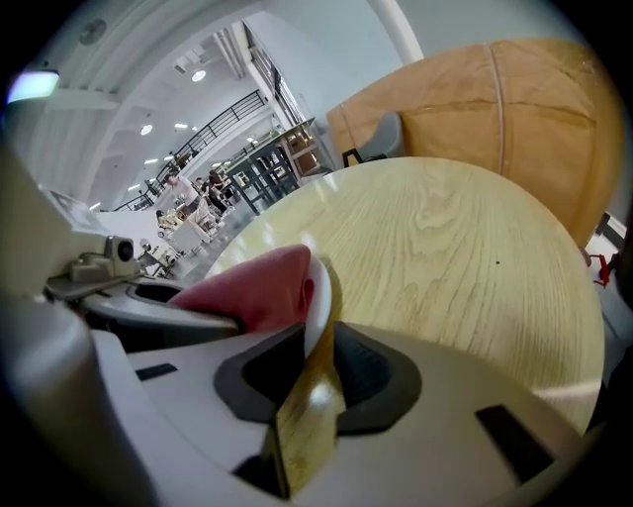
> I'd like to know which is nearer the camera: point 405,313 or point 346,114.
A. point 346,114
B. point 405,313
B
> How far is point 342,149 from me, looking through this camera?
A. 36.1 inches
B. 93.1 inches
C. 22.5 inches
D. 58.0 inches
D
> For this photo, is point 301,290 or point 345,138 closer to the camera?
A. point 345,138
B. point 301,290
B
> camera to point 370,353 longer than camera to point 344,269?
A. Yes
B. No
B
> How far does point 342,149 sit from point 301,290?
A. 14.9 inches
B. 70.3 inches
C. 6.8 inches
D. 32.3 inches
B
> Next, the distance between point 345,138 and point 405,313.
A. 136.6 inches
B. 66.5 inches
B
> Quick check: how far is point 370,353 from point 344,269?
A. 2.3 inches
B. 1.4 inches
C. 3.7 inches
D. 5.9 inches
C
